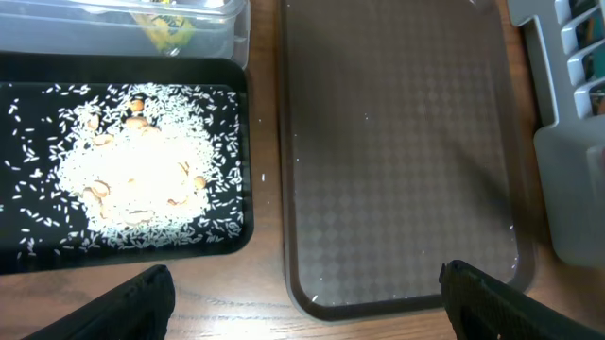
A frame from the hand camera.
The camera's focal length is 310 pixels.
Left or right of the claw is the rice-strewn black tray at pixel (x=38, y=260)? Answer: left
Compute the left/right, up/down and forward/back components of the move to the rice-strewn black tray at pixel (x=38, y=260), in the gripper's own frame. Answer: left 23.9 centimeters, down 12.0 centimeters, forward 13.8 centimeters
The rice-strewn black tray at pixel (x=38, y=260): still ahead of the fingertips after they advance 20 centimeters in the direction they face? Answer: no
